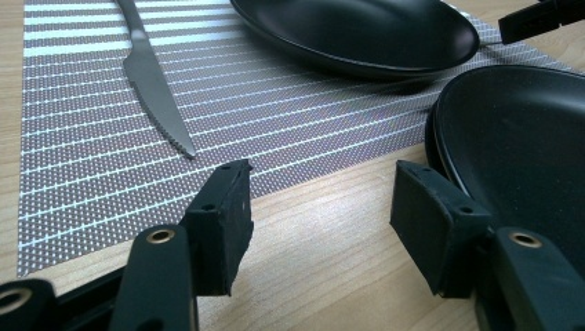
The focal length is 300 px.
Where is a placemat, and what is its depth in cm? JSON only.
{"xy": [275, 113], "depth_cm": 18.3}
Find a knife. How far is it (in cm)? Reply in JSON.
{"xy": [142, 69], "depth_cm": 18.9}
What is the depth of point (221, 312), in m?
0.10
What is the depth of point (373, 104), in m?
0.21
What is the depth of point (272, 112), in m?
0.18
